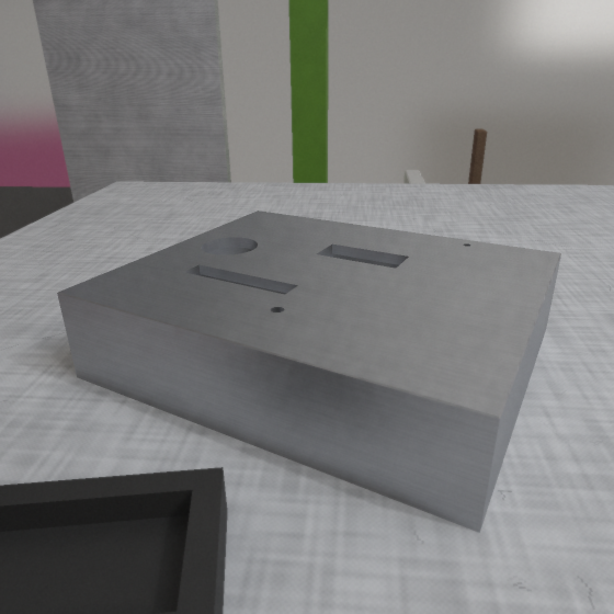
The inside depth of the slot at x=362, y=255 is 6 millimeters.
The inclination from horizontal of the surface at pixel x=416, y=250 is 0 deg.
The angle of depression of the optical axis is 25 deg.
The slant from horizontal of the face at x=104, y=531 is 0 deg.
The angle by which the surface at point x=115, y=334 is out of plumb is 0 deg.
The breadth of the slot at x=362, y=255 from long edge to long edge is 19 millimeters.
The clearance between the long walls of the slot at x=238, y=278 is 12 millimeters.
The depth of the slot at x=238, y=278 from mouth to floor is 5 millimeters.
